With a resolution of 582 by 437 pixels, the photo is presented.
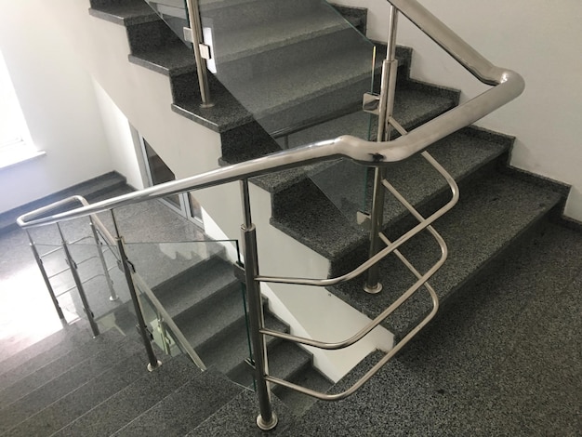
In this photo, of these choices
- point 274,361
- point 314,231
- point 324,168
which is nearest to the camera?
point 324,168

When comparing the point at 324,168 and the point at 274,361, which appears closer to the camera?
the point at 324,168

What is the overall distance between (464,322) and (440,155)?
87cm

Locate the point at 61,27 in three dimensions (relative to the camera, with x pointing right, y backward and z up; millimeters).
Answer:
(-1282, -2582, 1069)

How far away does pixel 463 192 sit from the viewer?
2201mm

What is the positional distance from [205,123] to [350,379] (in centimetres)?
112

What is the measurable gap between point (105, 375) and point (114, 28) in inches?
68.1

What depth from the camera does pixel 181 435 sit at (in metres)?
1.59

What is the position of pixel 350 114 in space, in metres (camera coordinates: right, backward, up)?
(0.18, -1.35, 0.30)

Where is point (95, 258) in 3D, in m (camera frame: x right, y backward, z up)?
(-1.09, -2.57, -0.22)

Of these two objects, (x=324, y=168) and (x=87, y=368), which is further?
(x=87, y=368)

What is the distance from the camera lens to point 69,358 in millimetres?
2914

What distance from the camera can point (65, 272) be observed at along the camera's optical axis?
3270 millimetres

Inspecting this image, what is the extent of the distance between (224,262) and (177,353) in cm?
78

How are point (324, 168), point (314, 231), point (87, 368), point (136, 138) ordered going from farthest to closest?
point (136, 138)
point (87, 368)
point (314, 231)
point (324, 168)

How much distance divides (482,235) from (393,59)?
3.21 ft

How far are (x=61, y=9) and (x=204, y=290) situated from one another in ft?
5.78

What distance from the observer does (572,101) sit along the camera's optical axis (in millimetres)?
1966

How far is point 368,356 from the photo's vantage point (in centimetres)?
157

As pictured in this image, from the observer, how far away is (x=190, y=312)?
2.56m

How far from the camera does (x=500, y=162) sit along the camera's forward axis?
230 centimetres

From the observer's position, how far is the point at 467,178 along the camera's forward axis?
2166 millimetres
